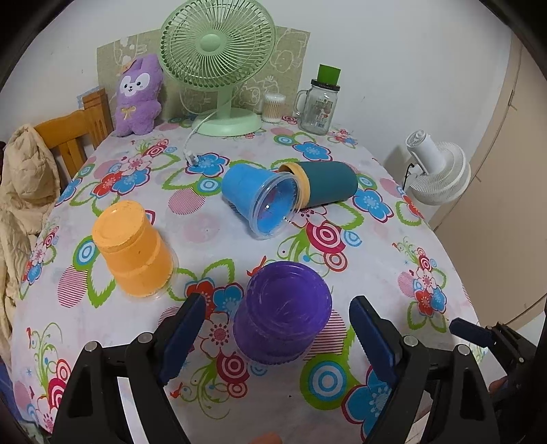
Q1. Tap the orange cup at pixel [135, 253] on its right side, camera view. Does the orange cup at pixel [135, 253] end up farther or closer, relative to the blue cup at pixel [253, 187]?
[A] farther
[B] closer
A1. A

Q2. Would a student be correct in claiming the camera is closer to the purple plush than to the orange cup at pixel [135, 253]?
[A] no
[B] yes
A2. A

Q3. A person faces the camera. To push the purple plush toward the blue cup at pixel [253, 187], which way should they slide it, their right or left?
[A] left
[B] right
A3. A

Q4. Seen by the camera, which item is not farther left, the purple cup at pixel [285, 306] or the purple plush?
[A] the purple plush
[B] the purple cup
A4. B

Q5. Comparing closeness to the camera, which of these claims is a mistake: the purple plush is nearer or the orange cup at pixel [135, 253] is nearer?
[A] the purple plush is nearer
[B] the orange cup is nearer
A5. A

